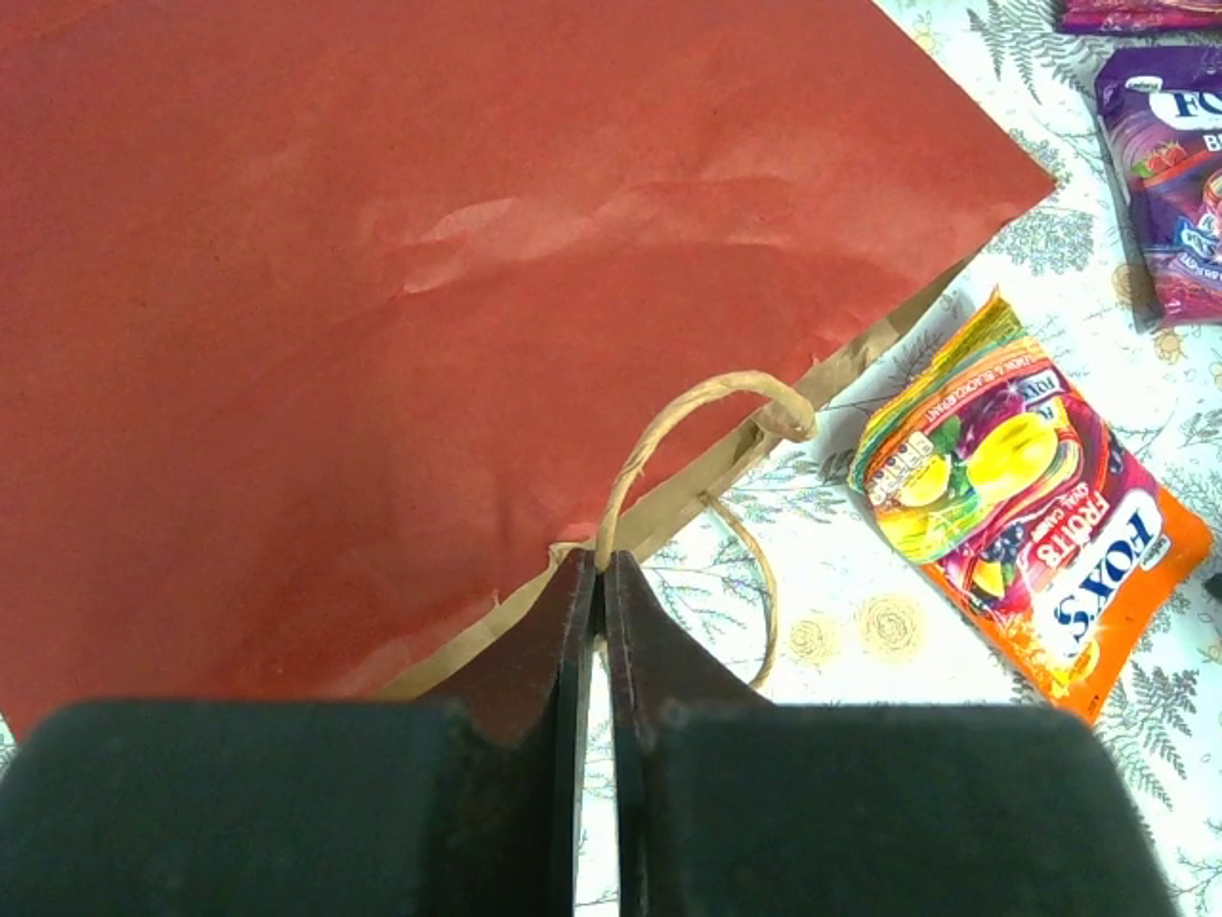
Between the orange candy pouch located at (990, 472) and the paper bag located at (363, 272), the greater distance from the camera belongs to the orange candy pouch.
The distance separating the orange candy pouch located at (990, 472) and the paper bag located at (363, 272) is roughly 11.5 in.
